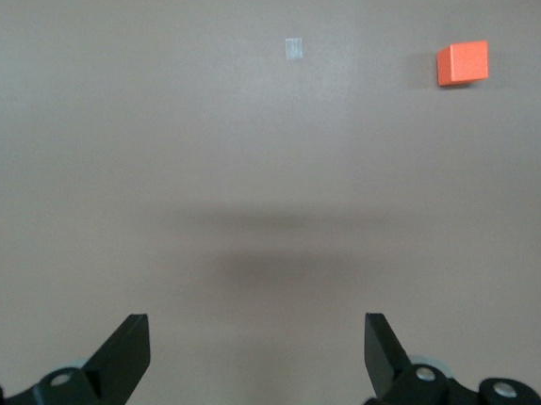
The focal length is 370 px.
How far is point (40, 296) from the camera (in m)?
0.60
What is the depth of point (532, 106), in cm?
53.7
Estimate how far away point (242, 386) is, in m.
0.61
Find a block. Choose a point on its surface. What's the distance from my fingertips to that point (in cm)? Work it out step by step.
Where the fingertips would meet: at (258, 321), depth ≈ 16.4 cm
Block: at (463, 60), depth ≈ 49.1 cm
Forward = object depth - fingertip depth = 49.1 - 16.4 = 32.7 cm
Right of the fingertips ≈ 25.7 cm
Down from the fingertips ≈ -22.8 cm
Distance = √(forward² + right² + down²) = √(32.7² + 25.7² + (-22.8)²) = 47.4 cm
